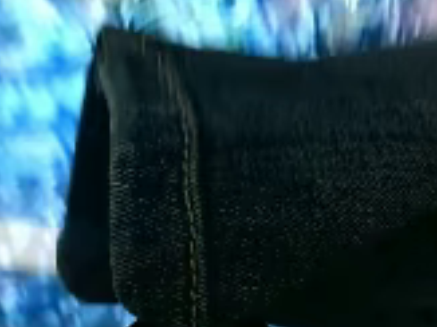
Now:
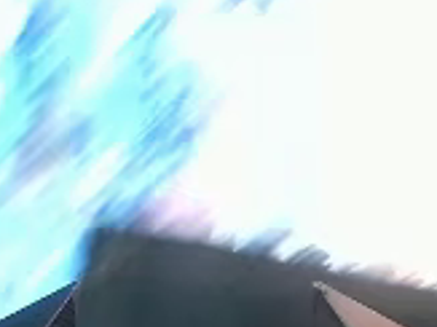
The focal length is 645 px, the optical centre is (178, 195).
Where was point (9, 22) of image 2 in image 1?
out of view
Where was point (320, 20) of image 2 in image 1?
out of view
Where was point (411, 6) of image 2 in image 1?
out of view
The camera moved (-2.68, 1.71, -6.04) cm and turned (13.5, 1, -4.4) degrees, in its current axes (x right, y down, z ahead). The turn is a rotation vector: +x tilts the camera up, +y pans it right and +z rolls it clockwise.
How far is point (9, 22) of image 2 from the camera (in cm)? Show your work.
In image 1: out of view, so can't triangulate
Depth by eye ≈ 33.1 cm
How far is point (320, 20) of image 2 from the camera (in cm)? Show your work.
In image 1: out of view, so can't triangulate
Depth by eye ≈ 33.0 cm
